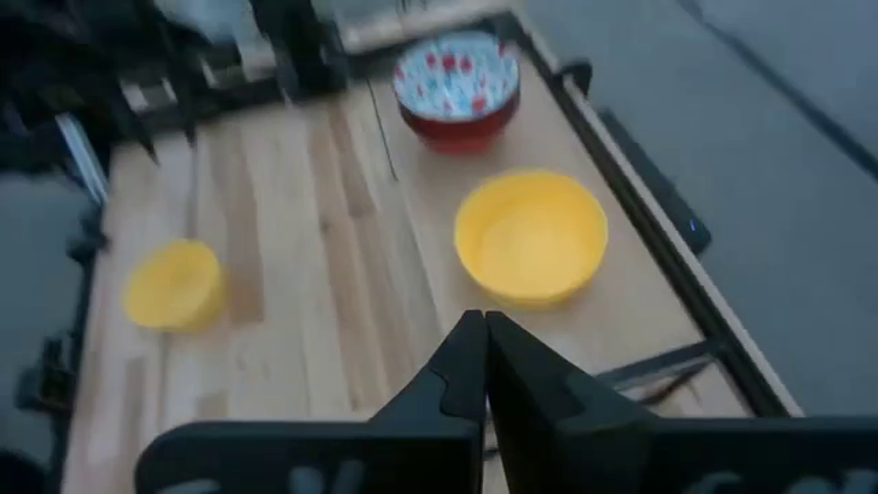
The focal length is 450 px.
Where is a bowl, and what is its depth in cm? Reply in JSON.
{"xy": [456, 74], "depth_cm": 46.2}
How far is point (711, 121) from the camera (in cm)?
183.9
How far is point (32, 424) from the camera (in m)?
0.484
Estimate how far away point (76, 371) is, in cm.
53.5
